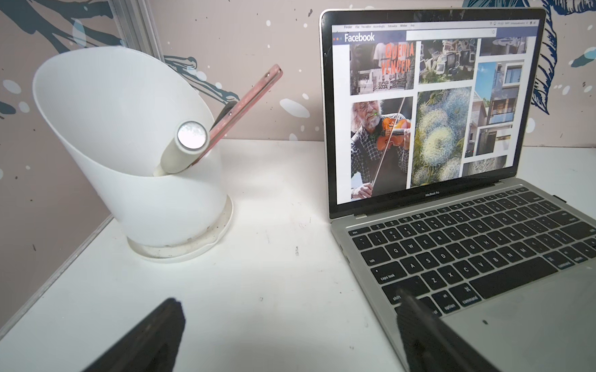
Question: Pixel (x=550, y=111) is how far from the camera?
Answer: 45.3 centimetres

Question: How far back from the lens is pixel (x=398, y=315)?
Answer: 10.1 centimetres

Question: What is the distance between the camera and pixel (x=548, y=176)?
Answer: 36.4 centimetres

Question: Determine the distance from pixel (x=424, y=216) to pixel (x=548, y=176).
Answer: 25.1 centimetres

